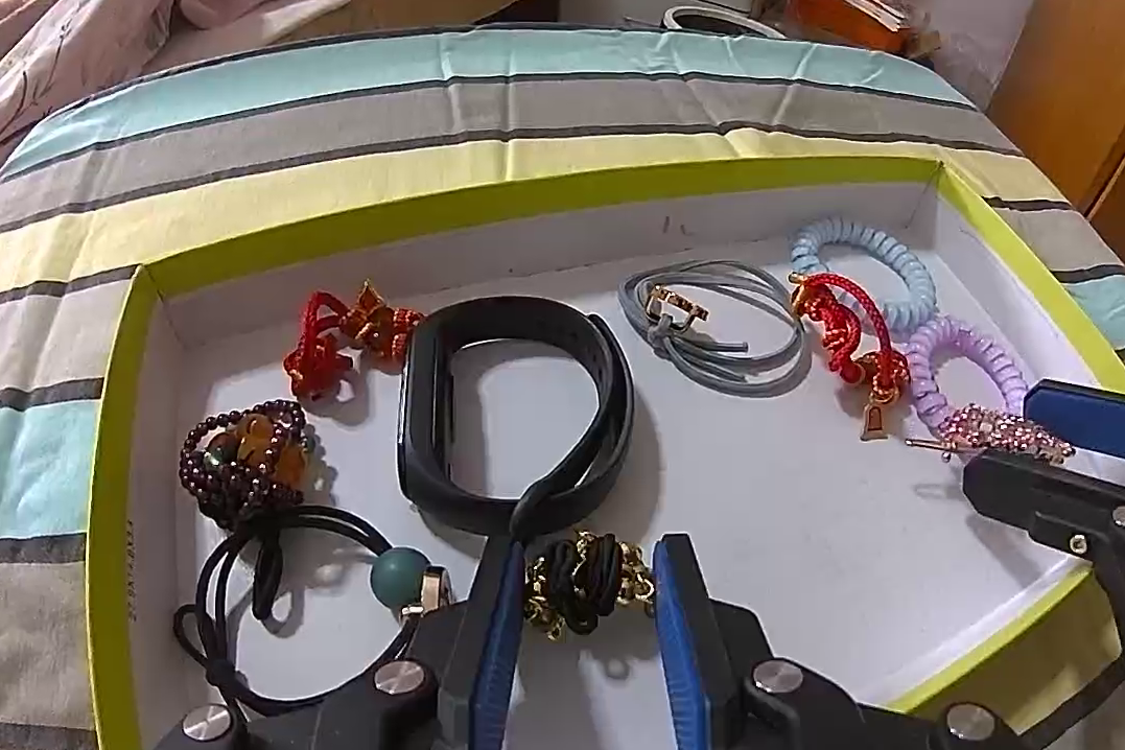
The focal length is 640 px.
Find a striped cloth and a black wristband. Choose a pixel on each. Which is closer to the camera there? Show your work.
Striped cloth: at (179, 196), depth ~ 20.3 cm
Black wristband: at (585, 475), depth ~ 13.5 cm
Compare the depths: 13.5 < 20.3
Answer: black wristband
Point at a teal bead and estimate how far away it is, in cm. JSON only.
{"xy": [399, 569], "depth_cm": 11.8}
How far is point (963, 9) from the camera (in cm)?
117.5
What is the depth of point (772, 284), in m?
0.198
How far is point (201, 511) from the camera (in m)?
0.120
